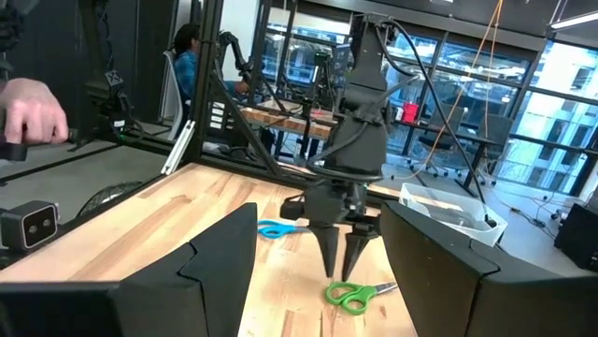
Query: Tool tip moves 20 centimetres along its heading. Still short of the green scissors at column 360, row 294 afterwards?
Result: Yes
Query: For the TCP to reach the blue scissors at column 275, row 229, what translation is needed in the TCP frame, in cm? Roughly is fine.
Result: Left 5 centimetres, then down 24 centimetres, then forward 37 centimetres
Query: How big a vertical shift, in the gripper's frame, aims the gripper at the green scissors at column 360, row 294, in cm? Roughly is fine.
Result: Down 26 centimetres
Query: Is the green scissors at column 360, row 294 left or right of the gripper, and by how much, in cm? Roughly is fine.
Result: Right 8 centimetres
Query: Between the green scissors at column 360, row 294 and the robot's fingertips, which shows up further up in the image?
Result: The robot's fingertips
